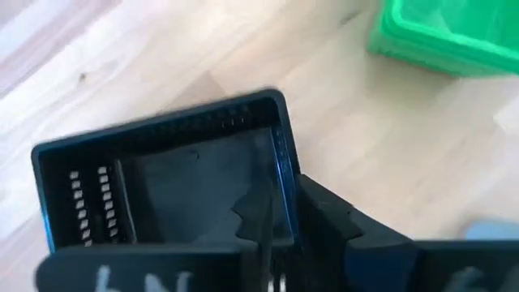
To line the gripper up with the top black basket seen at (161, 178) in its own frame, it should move 0.092 meters to the left and 0.045 meters down.
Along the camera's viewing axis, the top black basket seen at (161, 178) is 0.216 meters out.
